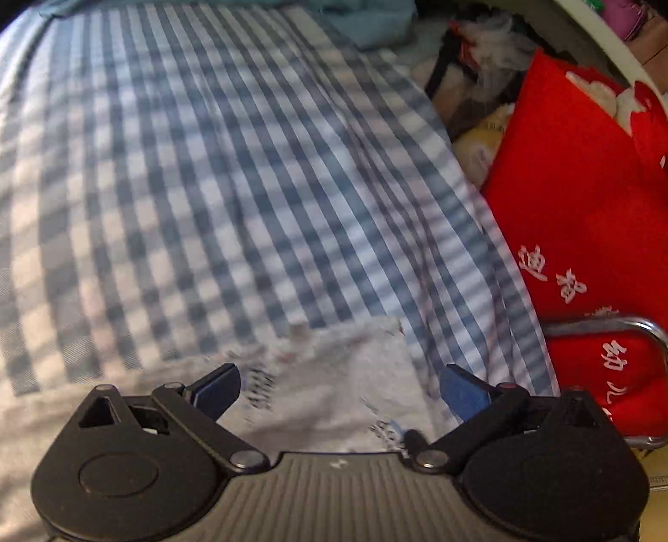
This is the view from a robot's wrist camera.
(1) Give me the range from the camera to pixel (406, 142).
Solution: about 39.8 centimetres
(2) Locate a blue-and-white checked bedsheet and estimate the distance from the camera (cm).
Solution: (188, 187), 24.6 centimetres
